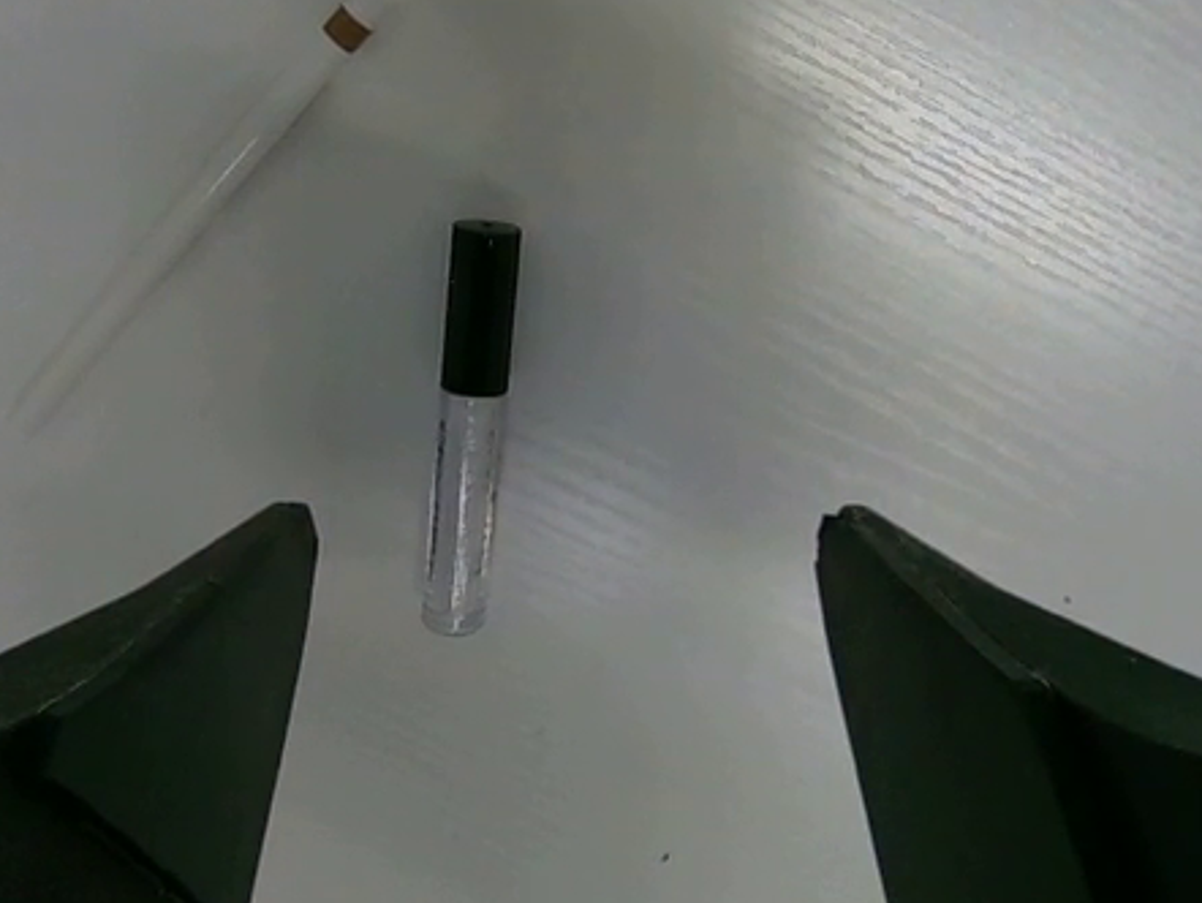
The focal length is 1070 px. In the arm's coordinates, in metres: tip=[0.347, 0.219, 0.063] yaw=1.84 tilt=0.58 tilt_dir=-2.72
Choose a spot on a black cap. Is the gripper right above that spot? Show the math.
Black cap: at (488, 246)
Where the gripper would land: (603, 364)
Offset right in the picture ≈ -0.022 m
Offset up in the picture ≈ 0.027 m
Picture right, in the arm's axes = (cos(yaw), sin(yaw)) = (cos(1.84), sin(1.84)) = (-0.266, 0.964)
Picture up, in the arm's axes = (-sin(yaw), cos(yaw)) = (-0.964, -0.266)
Move = offset right × picture right + offset up × picture up = -0.022 × (-0.266, 0.964) + 0.027 × (-0.964, -0.266) = (-0.020, -0.028) m
Target = tip + move = (0.347, 0.219) + (-0.020, -0.028) = (0.327, 0.191) m
Length of the move = √((-0.020)² + (-0.028)²) = 0.034 m
Lined up (within 0.02 m)? 0.034 ≥ 0.02, so no
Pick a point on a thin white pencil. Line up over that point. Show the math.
Thin white pencil: at (349, 28)
Where the gripper would land: (603, 364)
Offset right in the picture ≈ -0.050 m
Offset up in the picture ≈ 0.068 m
Picture right, in the arm's axes = (cos(yaw), sin(yaw)) = (cos(1.84), sin(1.84)) = (-0.266, 0.964)
Picture up, in the arm's axes = (-sin(yaw), cos(yaw)) = (-0.964, -0.266)
Move = offset right × picture right + offset up × picture up = -0.050 × (-0.266, 0.964) + 0.068 × (-0.964, -0.266) = (-0.052, -0.066) m
Target = tip + move = (0.347, 0.219) + (-0.052, -0.066) = (0.295, 0.153) m
Length of the move = √((-0.052)² + (-0.066)²) = 0.084 m
Lined up already (within 0.02 m)? 0.084 ≥ 0.02, so no
